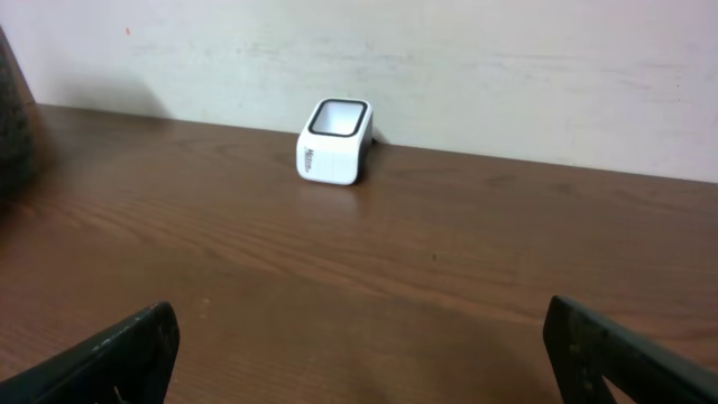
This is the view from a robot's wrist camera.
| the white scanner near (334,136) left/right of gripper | left |
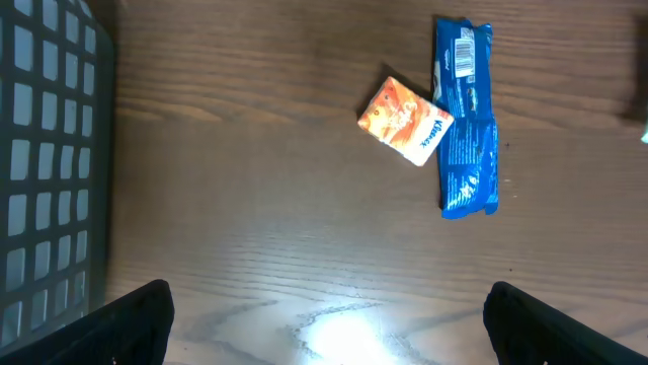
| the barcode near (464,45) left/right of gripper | right |
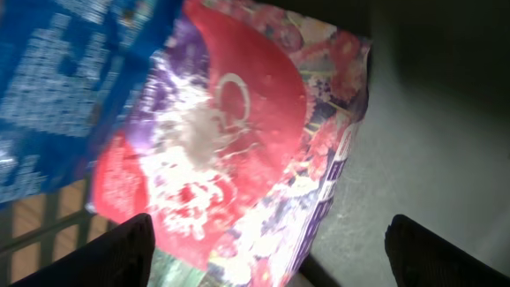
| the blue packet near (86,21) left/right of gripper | left |
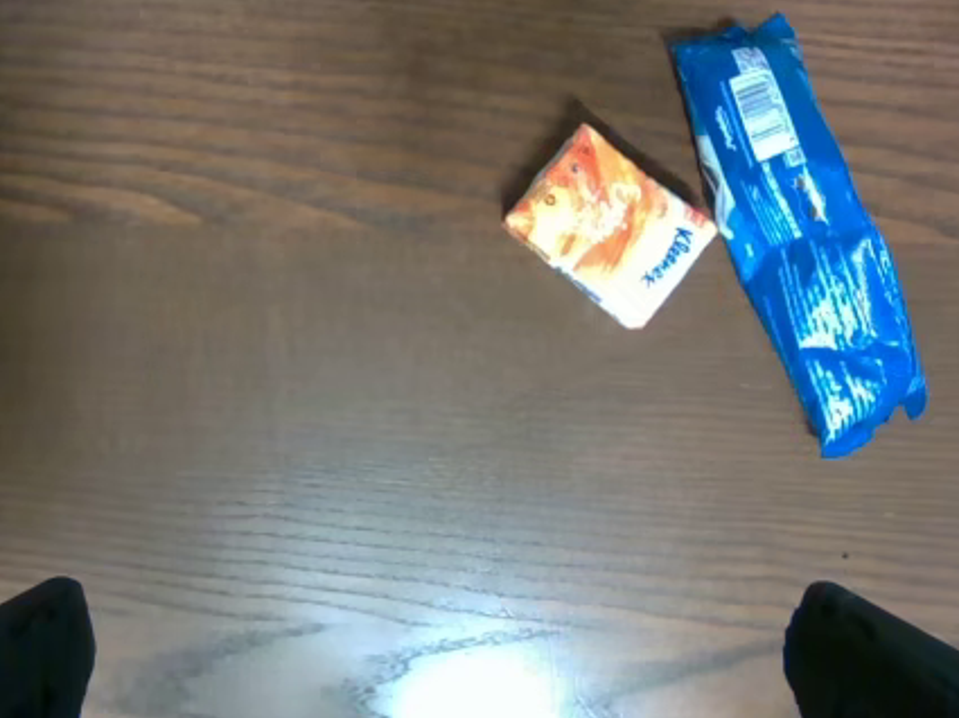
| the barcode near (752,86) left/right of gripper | right |
